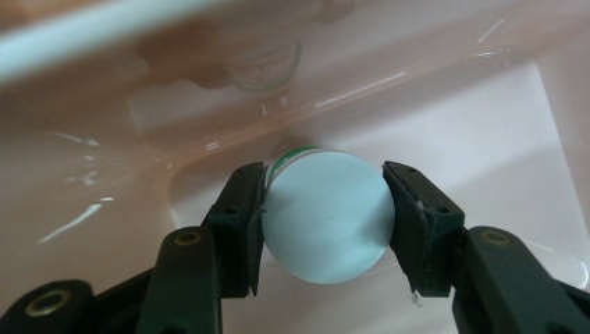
Of point x=223, y=215 and point x=464, y=130, the camera is closer to point x=223, y=215.
Point x=377, y=137 is at a depth of 6.0 inches.
From where the picture was taken, point x=386, y=195 is about 3.6 inches away.
Relative to the camera, point x=256, y=134 sits at a depth of 5.9 inches.
The camera sees point x=405, y=212 at a depth of 3.3 inches.
